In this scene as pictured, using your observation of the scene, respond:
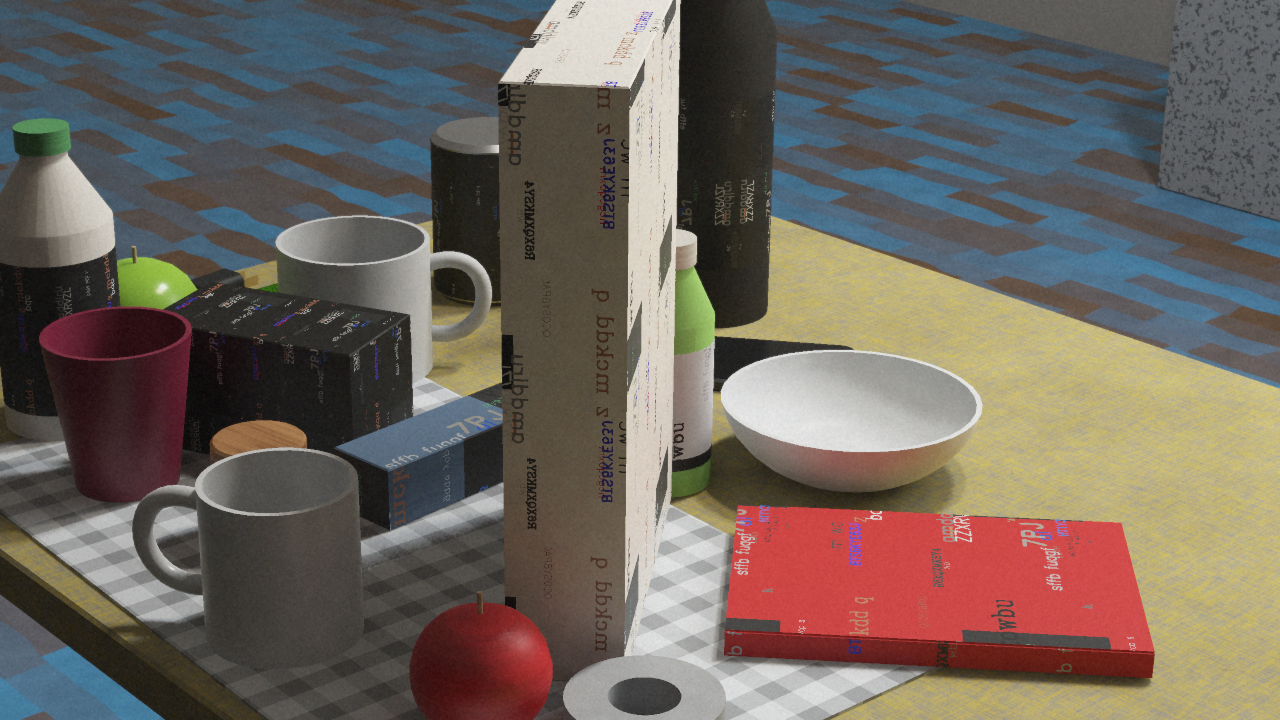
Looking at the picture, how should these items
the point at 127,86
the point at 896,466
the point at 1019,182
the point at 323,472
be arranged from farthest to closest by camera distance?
1. the point at 127,86
2. the point at 1019,182
3. the point at 896,466
4. the point at 323,472

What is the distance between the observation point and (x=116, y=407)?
1.146 meters

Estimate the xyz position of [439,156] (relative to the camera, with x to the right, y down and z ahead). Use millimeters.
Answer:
(-129, -131, 1431)

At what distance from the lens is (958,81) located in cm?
442.2

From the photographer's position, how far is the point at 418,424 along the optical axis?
1.188 m

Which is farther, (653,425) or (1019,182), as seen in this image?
(1019,182)

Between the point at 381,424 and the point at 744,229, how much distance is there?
0.999 ft

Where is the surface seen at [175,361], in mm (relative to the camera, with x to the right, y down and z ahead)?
(-242, 1, 1156)

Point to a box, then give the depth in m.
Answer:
(588, 318), 0.940 m

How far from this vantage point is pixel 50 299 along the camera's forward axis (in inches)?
47.88

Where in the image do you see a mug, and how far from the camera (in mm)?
[269, 560], 994 mm

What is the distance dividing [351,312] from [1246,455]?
1.670 ft

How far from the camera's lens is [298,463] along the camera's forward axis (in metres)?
1.054

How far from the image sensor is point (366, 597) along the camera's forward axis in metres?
1.080

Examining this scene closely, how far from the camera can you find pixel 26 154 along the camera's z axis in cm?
120.6

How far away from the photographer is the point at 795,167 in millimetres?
3869

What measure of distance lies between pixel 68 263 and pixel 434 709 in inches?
16.04

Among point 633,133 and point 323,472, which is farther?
point 323,472

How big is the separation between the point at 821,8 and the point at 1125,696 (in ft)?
13.490
